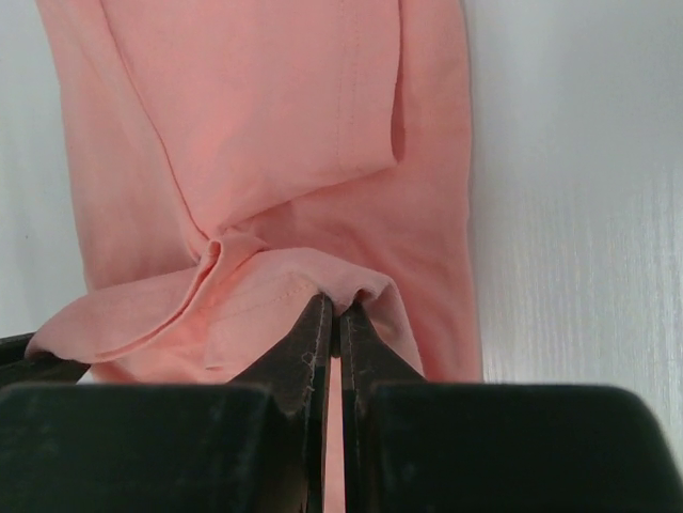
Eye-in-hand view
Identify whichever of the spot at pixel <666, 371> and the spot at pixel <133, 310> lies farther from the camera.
spot at pixel <133, 310>
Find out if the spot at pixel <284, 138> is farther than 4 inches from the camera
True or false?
True
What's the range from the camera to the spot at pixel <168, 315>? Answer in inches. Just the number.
7.4
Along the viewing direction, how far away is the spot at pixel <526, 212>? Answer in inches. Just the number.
6.9
